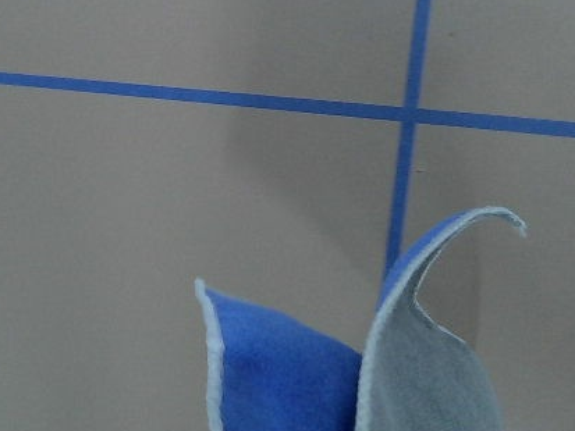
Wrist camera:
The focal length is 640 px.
The photo places the spot at pixel (483, 15) at a depth of 0.43 m.
The distance from the spot at pixel (113, 370) to the spot at pixel (483, 15) is 0.39 m.
The spot at pixel (520, 257) has a depth from the camera of 0.45 m.
In camera coordinates, the spot at pixel (113, 370) has a depth of 0.54 m.
By my estimate, the spot at pixel (517, 287) is 0.45 m from the camera.
The spot at pixel (564, 349) has a depth from the camera of 0.45 m.
From the lens, the spot at pixel (560, 6) is about 0.42 m away.
